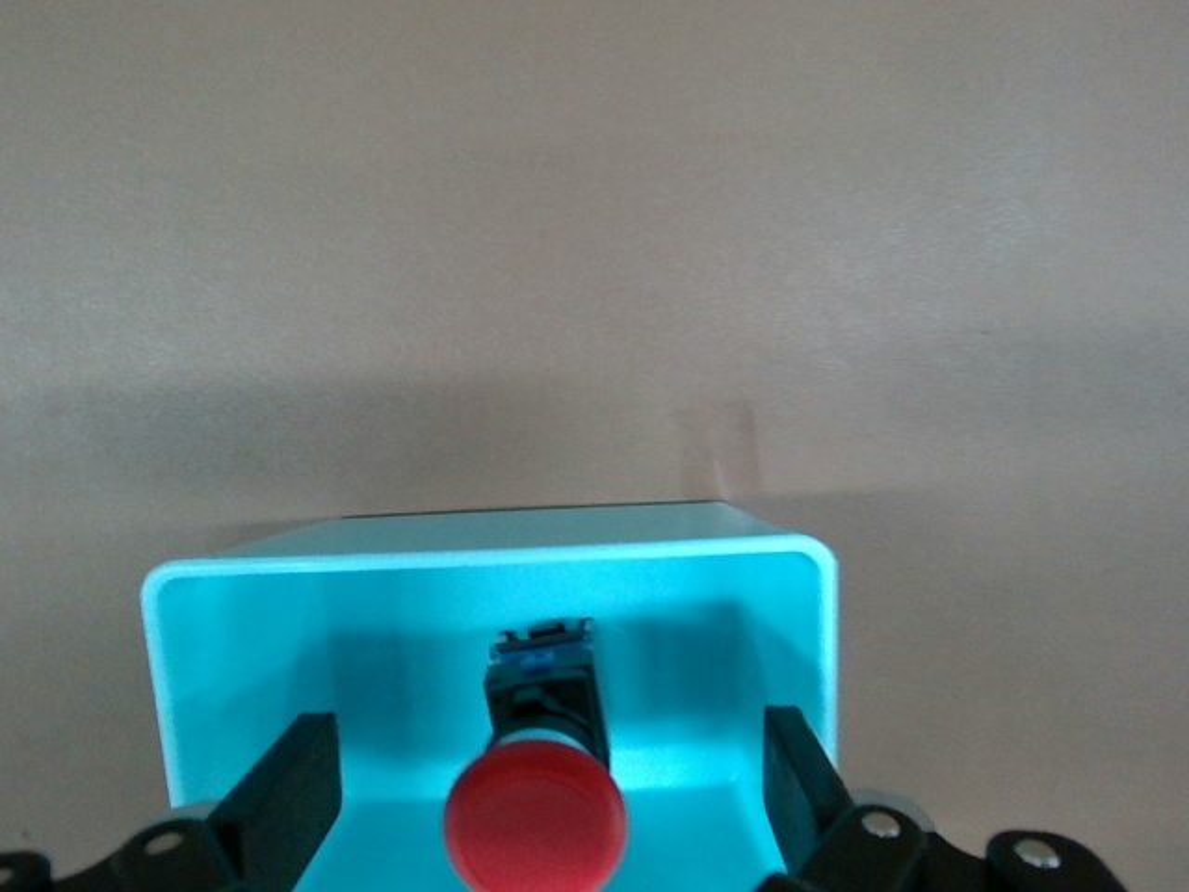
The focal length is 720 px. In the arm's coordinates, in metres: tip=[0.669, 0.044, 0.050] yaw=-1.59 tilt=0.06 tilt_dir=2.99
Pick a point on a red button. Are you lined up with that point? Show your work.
Red button: at (534, 820)
Where the gripper would land: (555, 726)
Offset right in the image ≈ -0.004 m
Offset up in the image ≈ -0.013 m
Image right, in the arm's axes = (cos(yaw), sin(yaw)) = (cos(-1.59), sin(-1.59)) = (-0.019, -1.000)
Image up, in the arm's axes = (-sin(yaw), cos(yaw)) = (1.000, -0.019)
Move = offset right × image right + offset up × image up = -0.004 × (-0.019, -1.000) + (-0.013) × (1.000, -0.019) = (-0.013, 0.004) m
Target = tip + move = (0.669, 0.044) + (-0.013, 0.004) = (0.656, 0.048) m
Length of the move = √((-0.013)² + 0.004²) = 0.014 m
Lined up (within 0.02 m)? 0.014 < 0.02, so yes
